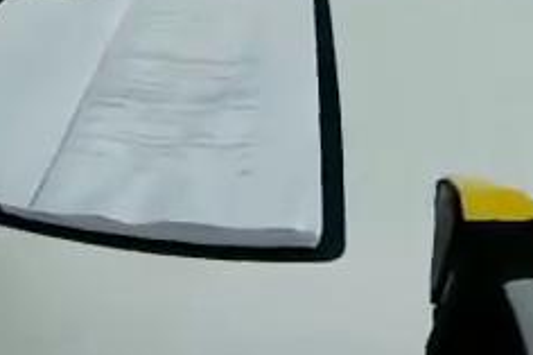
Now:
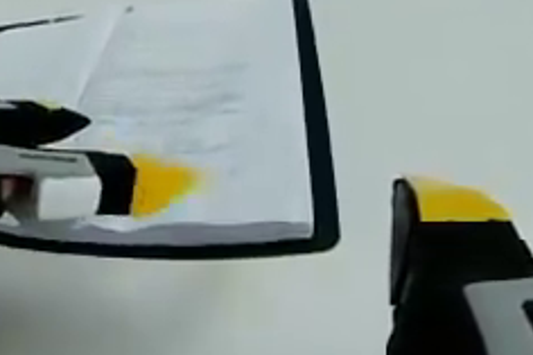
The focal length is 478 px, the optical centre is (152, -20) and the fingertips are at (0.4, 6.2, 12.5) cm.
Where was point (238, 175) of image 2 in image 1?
[250, 175]
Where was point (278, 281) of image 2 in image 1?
[283, 286]
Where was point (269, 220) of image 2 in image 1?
[277, 226]
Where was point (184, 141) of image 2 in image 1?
[197, 134]
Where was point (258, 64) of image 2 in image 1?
[276, 58]
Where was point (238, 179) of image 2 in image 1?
[249, 180]
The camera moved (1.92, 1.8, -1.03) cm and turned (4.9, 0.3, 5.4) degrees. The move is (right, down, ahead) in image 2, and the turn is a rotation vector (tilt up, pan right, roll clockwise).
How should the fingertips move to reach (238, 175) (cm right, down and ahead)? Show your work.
Same point in image 1: (250, 175)
Lens distortion: significant, but it mostly cancels in the depth
Without the rotation = (250, 175) rotated by (-4.9, -0.3, -5.4) degrees = (272, 214)
Shift in y = 214 - 175 = 39 px
Pixels from centre = 214 - (-20) = 234 px
Depth = (focal length * move down - pixels from centre * move ahead) / shift = (478 * 1.8 - 234 * (-1.03)) / 39 = (860.4 - (-241.02)) / 39 = 1101.42 / 39 = 28.2 cm
Right of the camera ≈ 5.4 cm
Down from the camera ≈ 12.3 cm
Offset = (right, down, depth) - fingertips = (5.4, 12.3, 28.2) - (0.4, 6.2, 12.5) = (5.0, 6.1, 15.7) cm
Between the fingers? no
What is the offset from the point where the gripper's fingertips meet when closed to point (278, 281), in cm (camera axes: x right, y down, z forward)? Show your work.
Same point in image 1: (283, 286)
Lens distortion: too large to triangulate
Depth by eye ≈ 21.4 cm
Right of the camera ≈ 6.8 cm
Down from the camera ≈ 16.2 cm
Offset = (right, down, depth) - fingertips = (6.8, 16.2, 21.4) - (0.4, 6.2, 12.5) = (6.4, 10.0, 8.9) cm
Between the fingers? no
